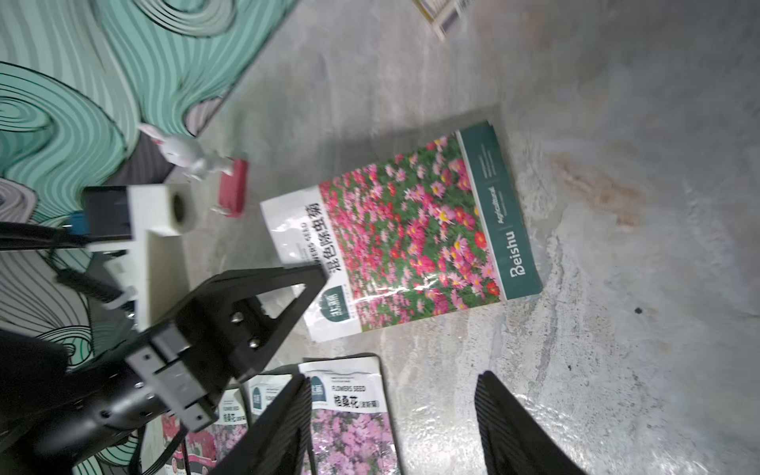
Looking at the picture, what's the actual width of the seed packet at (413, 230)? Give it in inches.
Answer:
approx. 5.6 inches
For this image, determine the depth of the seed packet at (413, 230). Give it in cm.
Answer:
approx. 18.6 centimetres
